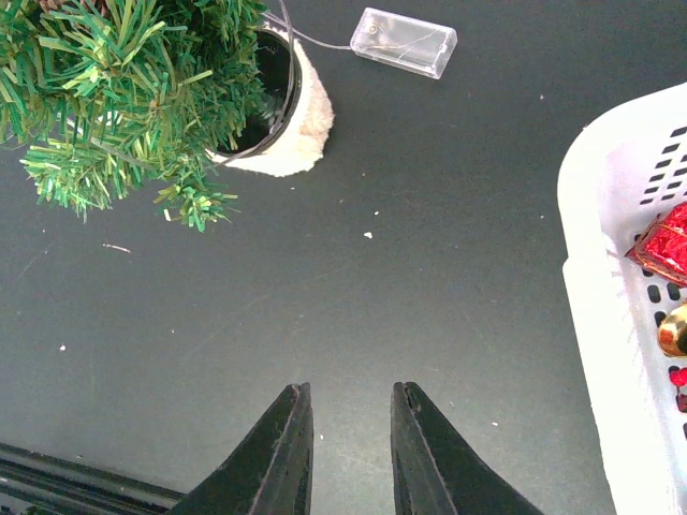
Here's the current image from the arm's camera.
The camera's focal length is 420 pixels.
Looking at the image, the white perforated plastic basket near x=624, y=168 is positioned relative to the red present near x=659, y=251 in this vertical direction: up.
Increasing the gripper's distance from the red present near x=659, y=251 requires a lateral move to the left.
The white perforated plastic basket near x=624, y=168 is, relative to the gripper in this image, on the right.
